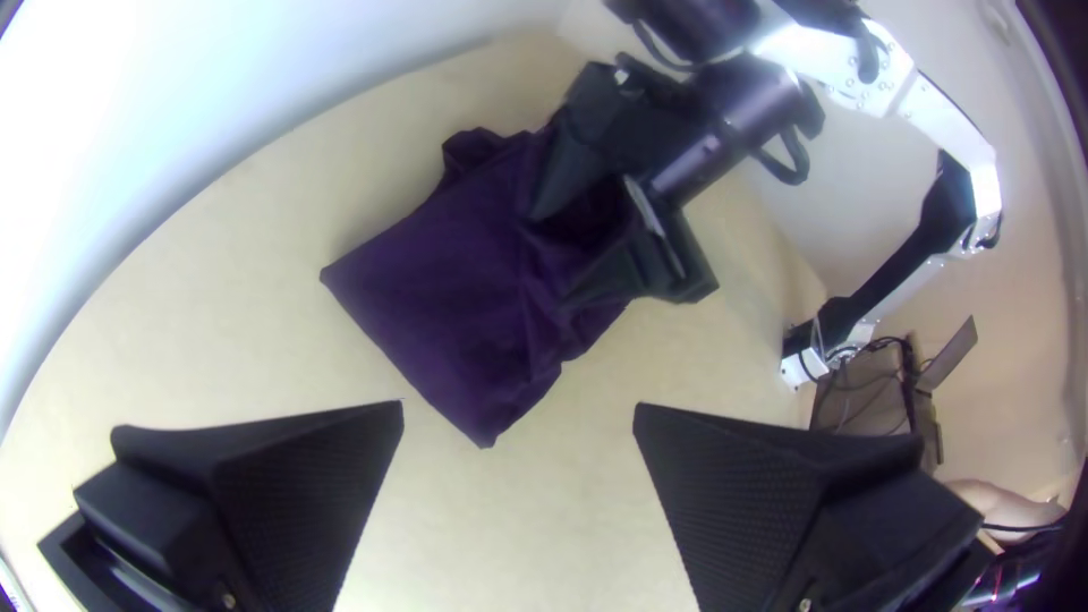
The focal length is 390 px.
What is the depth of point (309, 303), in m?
0.297
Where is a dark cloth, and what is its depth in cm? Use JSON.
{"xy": [451, 288], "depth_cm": 29.1}
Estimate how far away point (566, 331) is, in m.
0.321
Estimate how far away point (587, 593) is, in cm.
27.5
